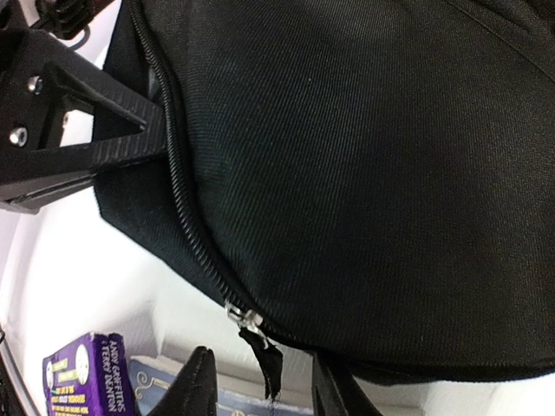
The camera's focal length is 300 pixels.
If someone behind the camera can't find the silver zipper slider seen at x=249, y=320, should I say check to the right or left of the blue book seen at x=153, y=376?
Right.
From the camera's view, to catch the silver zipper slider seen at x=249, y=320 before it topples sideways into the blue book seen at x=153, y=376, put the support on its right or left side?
Left.
